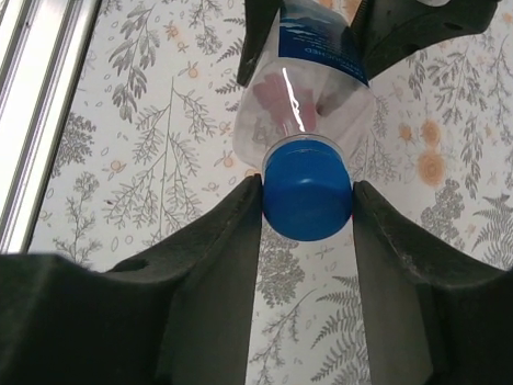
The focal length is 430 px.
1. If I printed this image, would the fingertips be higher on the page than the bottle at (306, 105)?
No.
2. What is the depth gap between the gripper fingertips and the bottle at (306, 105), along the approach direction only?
3.2 centimeters.
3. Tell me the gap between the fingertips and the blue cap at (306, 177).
1.3 centimeters.
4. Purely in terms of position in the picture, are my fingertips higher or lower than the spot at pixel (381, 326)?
Higher.
